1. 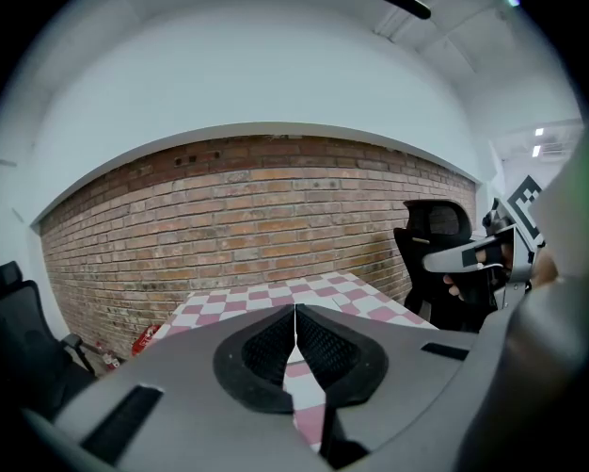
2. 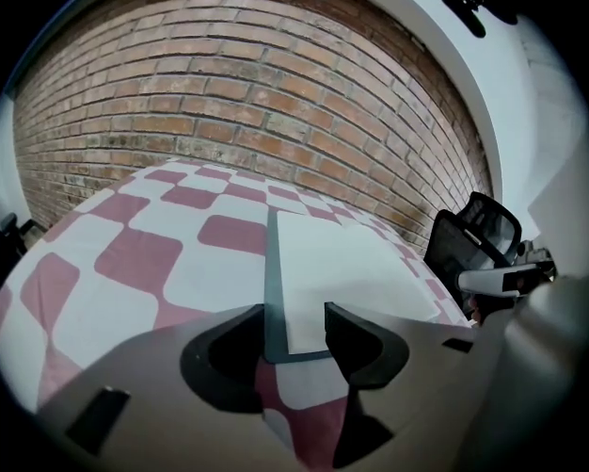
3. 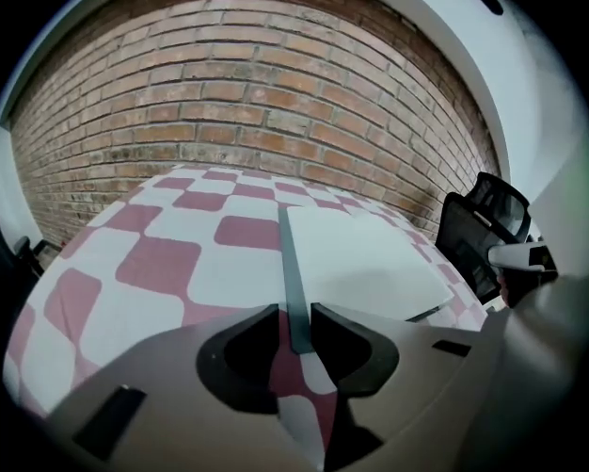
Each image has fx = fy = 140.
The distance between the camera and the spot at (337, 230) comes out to 235 mm.
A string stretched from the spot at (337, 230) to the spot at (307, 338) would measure 177 mm.
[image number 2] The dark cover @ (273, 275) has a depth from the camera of 139 mm.
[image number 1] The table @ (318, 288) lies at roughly 575 mm from the camera.
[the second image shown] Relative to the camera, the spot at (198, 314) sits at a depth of 85 mm.
